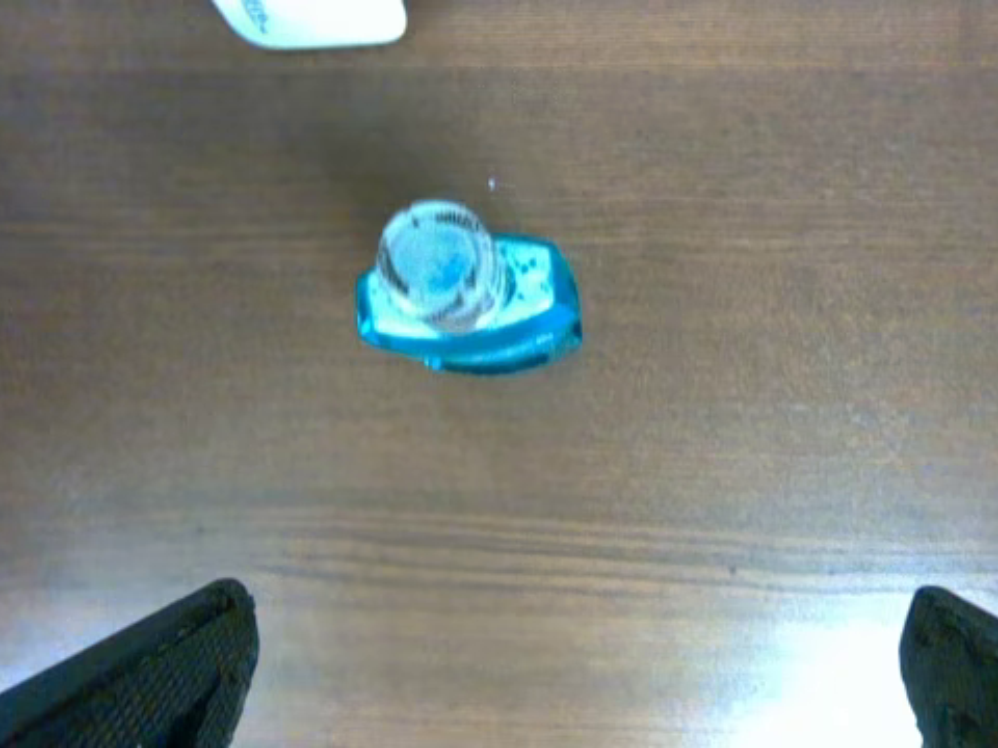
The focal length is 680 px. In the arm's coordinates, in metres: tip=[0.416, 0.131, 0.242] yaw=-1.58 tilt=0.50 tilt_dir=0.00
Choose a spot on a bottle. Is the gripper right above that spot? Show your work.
Bottle: at (468, 308)
Spot straight below the gripper: (581, 477)
Gap right in the picture ≈ -0.034 m
Gap up in the picture ≈ 0.063 m
Picture right, in the arm's axes = (cos(yaw), sin(yaw)) = (cos(-1.58), sin(-1.58)) = (-0.009, -1.000)
Picture up, in the arm's axes = (-sin(yaw), cos(yaw)) = (1.000, -0.009)
Move = gap right × picture right + gap up × picture up = -0.034 × (-0.009, -1.000) + 0.063 × (1.000, -0.009) = (0.063, 0.033) m
Target = tip + move = (0.416, 0.131) + (0.063, 0.033) = (0.479, 0.164) m
Distance to move = √(0.063² + 0.033²) = 0.071 m
Lined up (within 0.02 m)? 0.071 ≥ 0.02, so no
